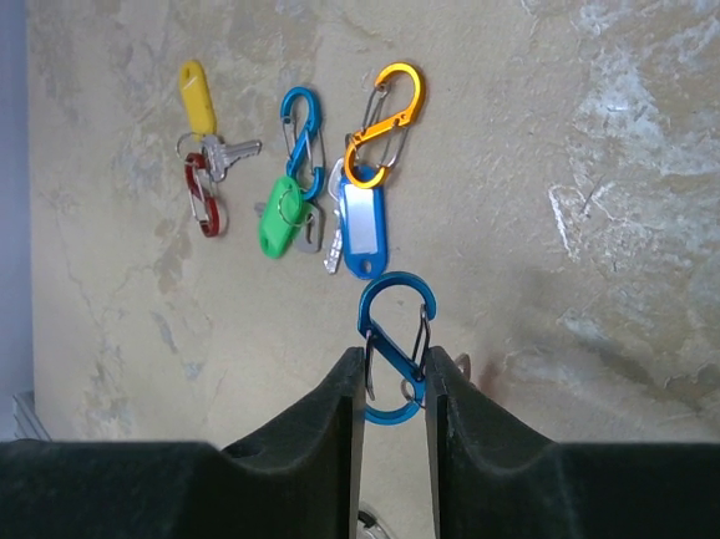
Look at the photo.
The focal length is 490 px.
In the photo, is the yellow-tagged key at (193, 86) right or left of the blue clip at (312, 125)? Format: JSON
=> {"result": "left"}
Answer down or up: on screen, which way is the green-tagged key at (279, 224) from the blue clip at (312, 125)? Format: JSON
=> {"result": "down"}
Can you tell if the green-tagged key at (279, 224) is to the right of your hand? Format: JSON
=> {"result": false}
